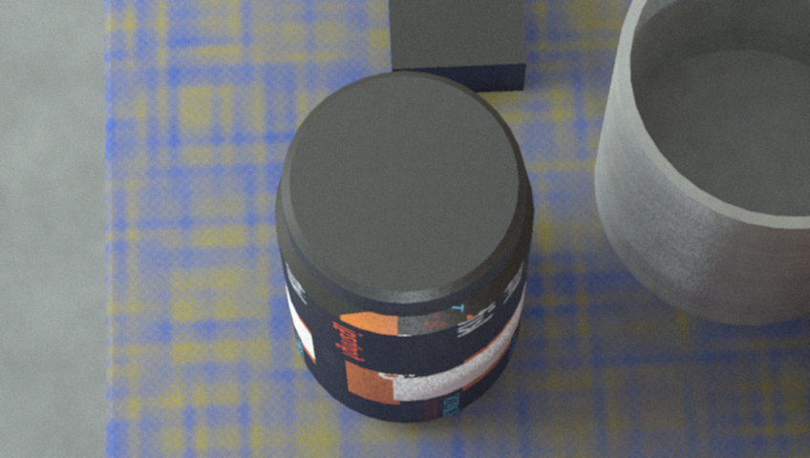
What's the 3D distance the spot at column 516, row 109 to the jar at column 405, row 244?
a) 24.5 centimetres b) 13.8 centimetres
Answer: b)
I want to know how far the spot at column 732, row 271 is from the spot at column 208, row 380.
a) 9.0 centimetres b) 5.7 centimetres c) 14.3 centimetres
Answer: c)
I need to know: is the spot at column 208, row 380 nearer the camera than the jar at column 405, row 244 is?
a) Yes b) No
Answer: b)
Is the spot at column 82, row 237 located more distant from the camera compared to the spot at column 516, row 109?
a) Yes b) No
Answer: a)
